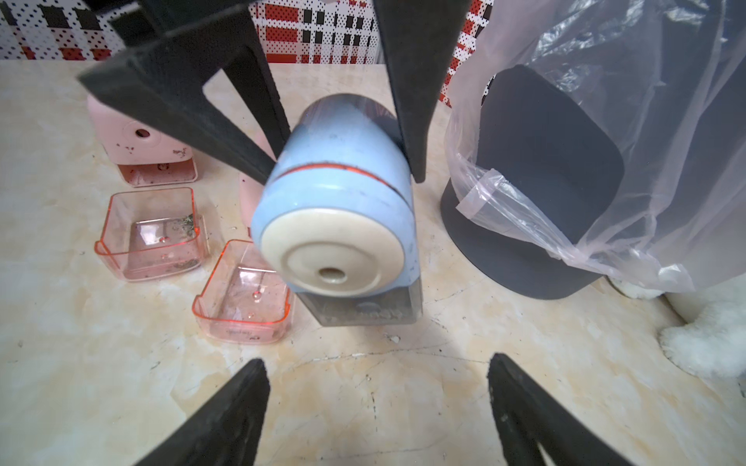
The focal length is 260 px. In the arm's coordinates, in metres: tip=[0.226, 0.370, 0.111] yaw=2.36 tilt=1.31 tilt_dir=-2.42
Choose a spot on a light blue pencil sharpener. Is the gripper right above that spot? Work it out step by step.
Light blue pencil sharpener: at (332, 224)
Going straight down, the gripper lands at: (336, 442)
Offset right in the picture ≈ -0.025 m
Offset up in the picture ≈ 0.020 m
Picture right, in the arm's axes = (cos(yaw), sin(yaw)) = (cos(2.36), sin(2.36)) = (-0.710, 0.704)
Picture up, in the arm's axes = (-sin(yaw), cos(yaw)) = (-0.704, -0.710)
Move = offset right × picture right + offset up × picture up = -0.025 × (-0.710, 0.704) + 0.020 × (-0.704, -0.710) = (0.004, -0.032) m
Goal = tip + move = (0.226, 0.370) + (0.004, -0.032) = (0.230, 0.338) m
Length of the move = √(0.004² + (-0.032)²) = 0.032 m
Lined up (within 0.02 m)? 0.032 ≥ 0.02, so no
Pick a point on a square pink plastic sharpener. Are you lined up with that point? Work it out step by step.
Square pink plastic sharpener: at (242, 305)
Going straight down, the gripper lands at: (336, 442)
Offset right in the picture ≈ -0.081 m
Offset up in the picture ≈ 0.073 m
Picture right, in the arm's axes = (cos(yaw), sin(yaw)) = (cos(2.36), sin(2.36)) = (-0.710, 0.704)
Picture up, in the arm's axes = (-sin(yaw), cos(yaw)) = (-0.704, -0.710)
Move = offset right × picture right + offset up × picture up = -0.081 × (-0.710, 0.704) + 0.073 × (-0.704, -0.710) = (0.006, -0.109) m
Goal = tip + move = (0.226, 0.370) + (0.006, -0.109) = (0.232, 0.261) m
Length of the move = √(0.006² + (-0.109)²) = 0.109 m
Lined up (within 0.02 m)? 0.109 ≥ 0.02, so no
